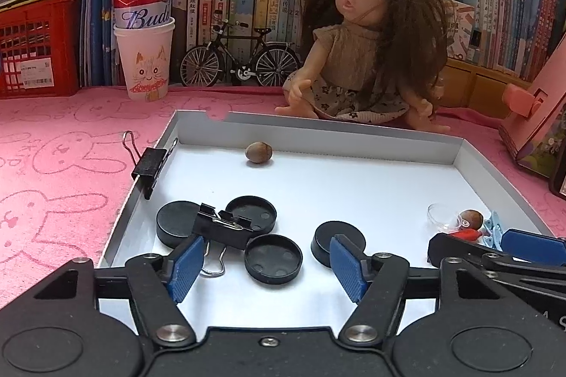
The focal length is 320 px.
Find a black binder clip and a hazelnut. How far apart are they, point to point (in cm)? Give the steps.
Black binder clip: at (222, 225), depth ~ 17.5 cm
Hazelnut: at (258, 152), depth ~ 27.1 cm
Difference in the image plane ~ 4.7 cm
Depth difference = 27.1 - 17.5 = 9.6 cm
Distance = sqrt(difference in the image plane**2 + depth difference**2) = sqrt(4.7**2 + 9.6**2) = 10.7 cm
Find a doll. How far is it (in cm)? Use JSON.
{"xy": [361, 52], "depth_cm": 35.9}
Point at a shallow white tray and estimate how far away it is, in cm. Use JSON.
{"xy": [357, 189], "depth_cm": 26.1}
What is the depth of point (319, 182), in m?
0.26
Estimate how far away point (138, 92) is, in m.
0.38
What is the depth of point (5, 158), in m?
0.24
